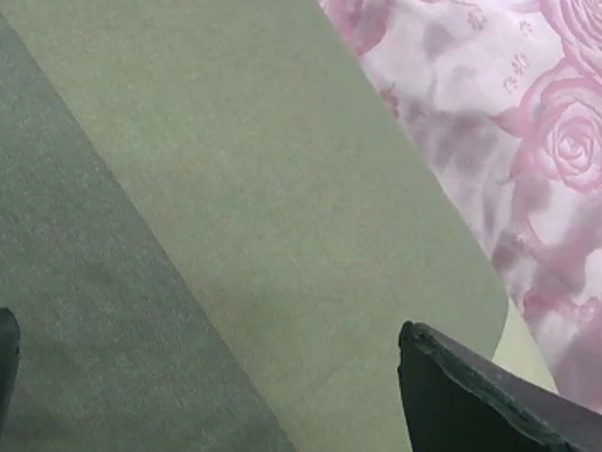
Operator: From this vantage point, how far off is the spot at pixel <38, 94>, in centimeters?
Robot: Estimated at 20.4 centimeters.
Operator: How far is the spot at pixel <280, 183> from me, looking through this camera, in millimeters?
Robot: Estimated at 243 millimeters.
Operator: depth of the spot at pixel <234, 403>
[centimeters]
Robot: Close to 21.2 centimeters.
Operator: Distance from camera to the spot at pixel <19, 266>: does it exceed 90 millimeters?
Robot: Yes.
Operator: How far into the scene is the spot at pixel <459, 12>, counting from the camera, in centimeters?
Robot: 50.4 centimeters from the camera.
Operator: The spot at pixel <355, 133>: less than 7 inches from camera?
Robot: No.
